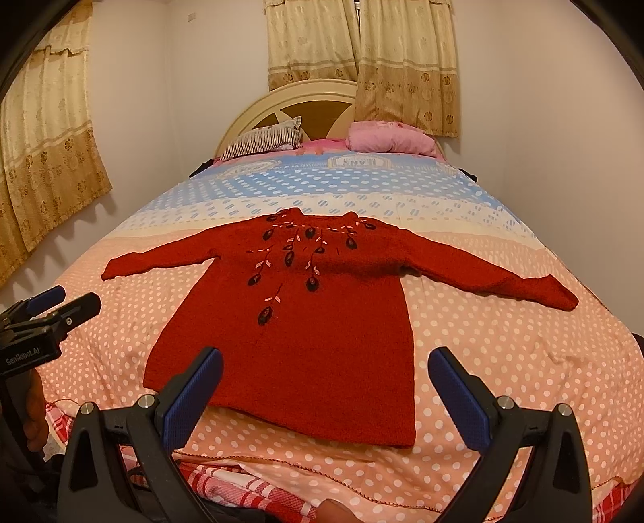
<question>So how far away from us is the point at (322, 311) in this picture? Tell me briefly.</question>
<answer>Seen from the camera, the point at (322, 311) lies at a depth of 0.331 metres.</answer>
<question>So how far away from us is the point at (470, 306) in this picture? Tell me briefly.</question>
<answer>Seen from the camera, the point at (470, 306) lies at a depth of 0.317 metres.</answer>
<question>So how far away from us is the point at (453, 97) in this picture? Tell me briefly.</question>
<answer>Seen from the camera, the point at (453, 97) lies at a depth of 1.345 metres.</answer>
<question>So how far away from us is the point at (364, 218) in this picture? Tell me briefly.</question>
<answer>Seen from the camera, the point at (364, 218) lies at a depth of 0.562 metres.</answer>
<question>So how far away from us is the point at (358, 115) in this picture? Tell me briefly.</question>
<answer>Seen from the camera, the point at (358, 115) lies at a depth of 1.569 metres.</answer>
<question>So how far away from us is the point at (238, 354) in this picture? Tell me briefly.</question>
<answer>Seen from the camera, the point at (238, 354) lies at a depth of 0.286 metres.</answer>
